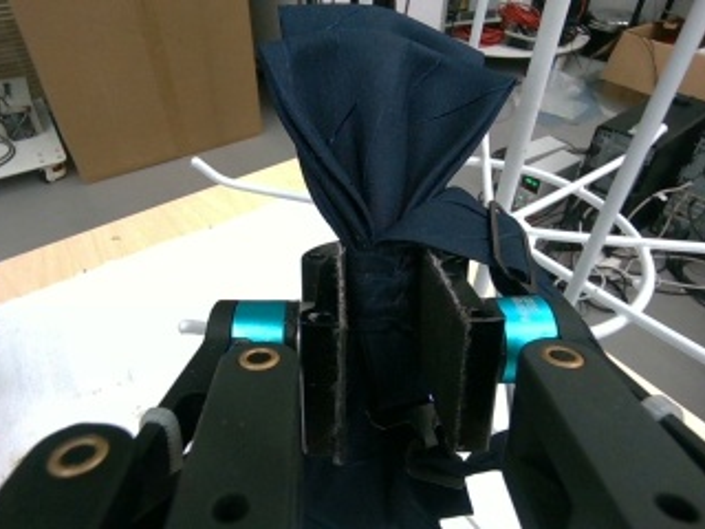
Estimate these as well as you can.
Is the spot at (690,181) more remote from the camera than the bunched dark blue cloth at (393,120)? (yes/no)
Yes

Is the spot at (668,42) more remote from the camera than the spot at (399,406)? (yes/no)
Yes

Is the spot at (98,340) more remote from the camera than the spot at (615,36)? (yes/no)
No

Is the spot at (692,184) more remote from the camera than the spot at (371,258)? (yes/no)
Yes

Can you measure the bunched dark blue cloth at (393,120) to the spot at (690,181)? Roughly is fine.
162 cm

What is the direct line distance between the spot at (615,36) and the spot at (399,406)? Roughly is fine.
303 cm

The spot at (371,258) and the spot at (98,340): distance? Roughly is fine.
36 cm

